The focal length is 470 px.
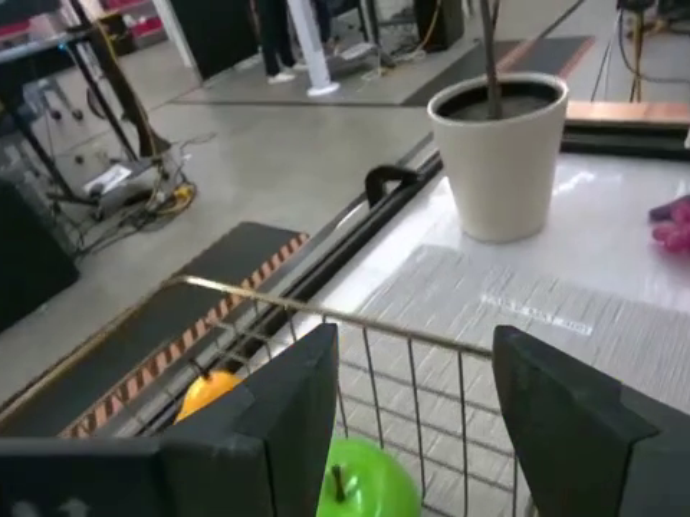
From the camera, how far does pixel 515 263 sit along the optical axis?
44.4 cm

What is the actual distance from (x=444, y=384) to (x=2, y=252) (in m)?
2.408

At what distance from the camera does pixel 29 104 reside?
306.9 cm

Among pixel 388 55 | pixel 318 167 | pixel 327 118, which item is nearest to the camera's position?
pixel 318 167

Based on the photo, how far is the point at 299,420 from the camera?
7.2 cm

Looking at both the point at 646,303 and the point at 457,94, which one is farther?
the point at 457,94

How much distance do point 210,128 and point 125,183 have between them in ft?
3.606

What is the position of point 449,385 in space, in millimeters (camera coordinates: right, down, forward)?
(80, 98, 352)

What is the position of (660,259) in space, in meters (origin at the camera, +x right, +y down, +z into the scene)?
(0.283, 0.001, 0.397)

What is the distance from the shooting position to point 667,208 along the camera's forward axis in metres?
0.423

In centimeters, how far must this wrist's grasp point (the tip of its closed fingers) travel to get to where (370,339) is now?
31.0

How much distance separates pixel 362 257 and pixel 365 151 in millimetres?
2325

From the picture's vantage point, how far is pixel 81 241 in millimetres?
2751

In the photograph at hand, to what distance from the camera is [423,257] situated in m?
0.490

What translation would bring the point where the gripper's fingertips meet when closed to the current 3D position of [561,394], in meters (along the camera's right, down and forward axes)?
(0.017, 0.002, -0.036)

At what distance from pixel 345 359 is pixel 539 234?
238mm

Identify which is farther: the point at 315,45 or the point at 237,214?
the point at 315,45

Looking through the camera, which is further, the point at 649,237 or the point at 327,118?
the point at 327,118

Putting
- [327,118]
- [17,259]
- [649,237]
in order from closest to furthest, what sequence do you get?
[649,237], [17,259], [327,118]

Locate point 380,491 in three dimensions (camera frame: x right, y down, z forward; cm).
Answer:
(1.8, 11.6, 22.8)

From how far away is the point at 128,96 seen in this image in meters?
3.132

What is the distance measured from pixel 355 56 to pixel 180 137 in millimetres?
1603

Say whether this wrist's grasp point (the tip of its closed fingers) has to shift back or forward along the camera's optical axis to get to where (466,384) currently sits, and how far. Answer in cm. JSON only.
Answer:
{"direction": "forward", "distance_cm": 24.1}

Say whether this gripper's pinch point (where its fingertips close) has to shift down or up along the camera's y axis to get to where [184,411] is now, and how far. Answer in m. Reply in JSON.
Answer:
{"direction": "down", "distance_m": 0.076}

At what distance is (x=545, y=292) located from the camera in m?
0.403

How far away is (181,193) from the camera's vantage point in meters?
2.891

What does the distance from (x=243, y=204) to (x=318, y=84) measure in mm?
1727
